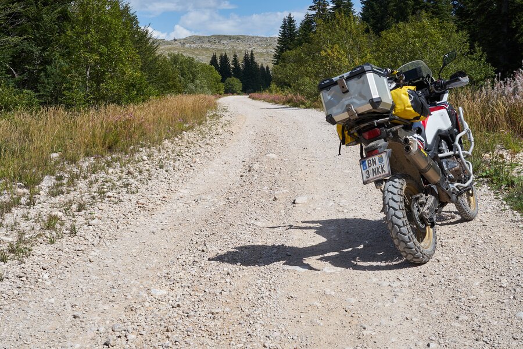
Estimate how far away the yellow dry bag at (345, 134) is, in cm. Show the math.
Edges: (336, 124), (355, 144)
Physical size ≈ 25.2 cm
Size in the image = √((355 − 336)² + (144 − 124)²) = 28 px
Focal length ≈ 410 px
Depth = focal length × physical size ÷ size in the image = 410 × 25.2 ÷ 28 = 369.0 cm
